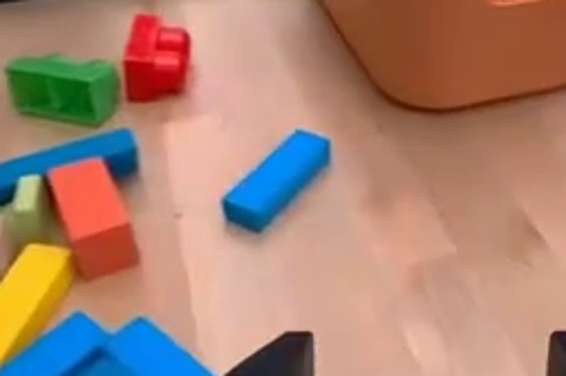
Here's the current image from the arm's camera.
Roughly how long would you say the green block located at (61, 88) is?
approx. 67 mm

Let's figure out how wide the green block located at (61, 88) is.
approx. 40 mm

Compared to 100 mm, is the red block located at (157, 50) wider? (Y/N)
N

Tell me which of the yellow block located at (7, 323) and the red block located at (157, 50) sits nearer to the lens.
the yellow block

